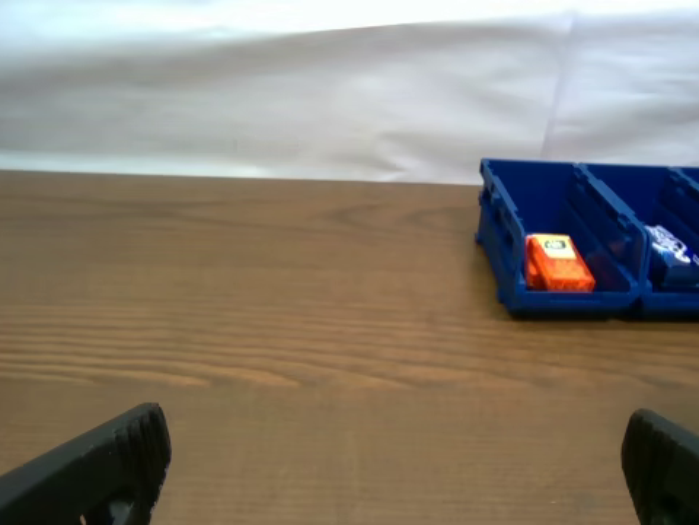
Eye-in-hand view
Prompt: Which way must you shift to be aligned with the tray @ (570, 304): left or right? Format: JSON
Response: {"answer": "right"}

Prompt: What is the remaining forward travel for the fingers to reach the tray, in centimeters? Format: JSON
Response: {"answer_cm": 25.2}

